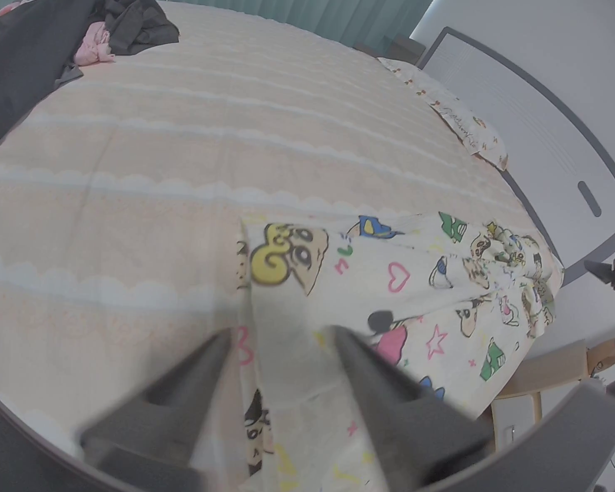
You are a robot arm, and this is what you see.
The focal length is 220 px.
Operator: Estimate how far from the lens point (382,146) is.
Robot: 29.7 cm
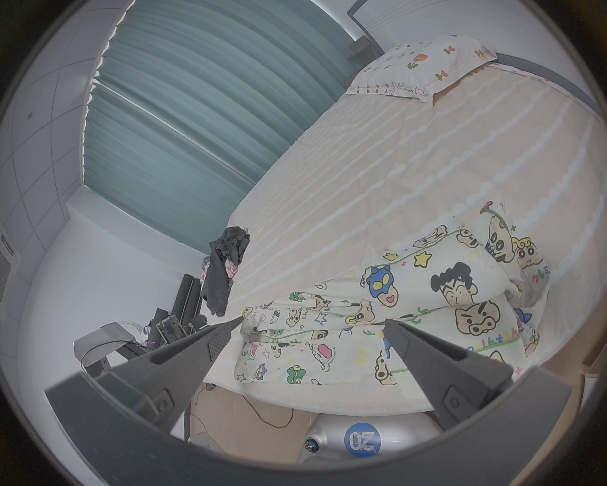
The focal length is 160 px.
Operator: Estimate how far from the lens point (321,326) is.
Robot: 24.5 cm
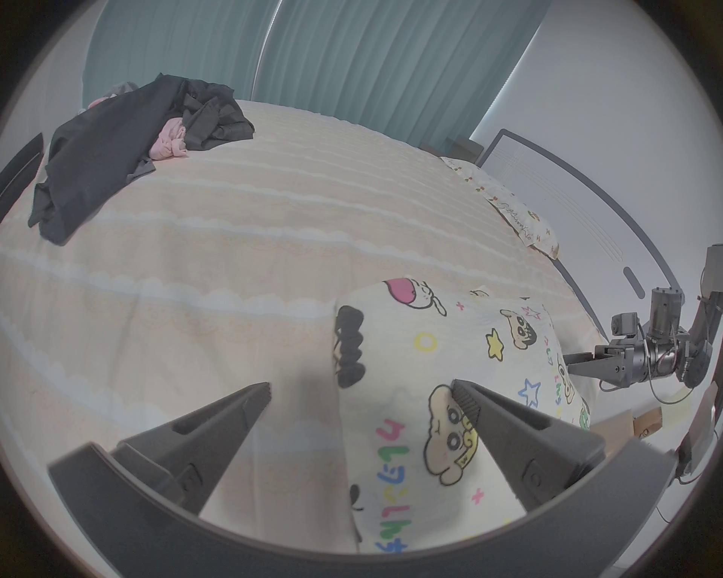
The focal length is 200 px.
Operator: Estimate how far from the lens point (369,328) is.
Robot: 9.8 cm
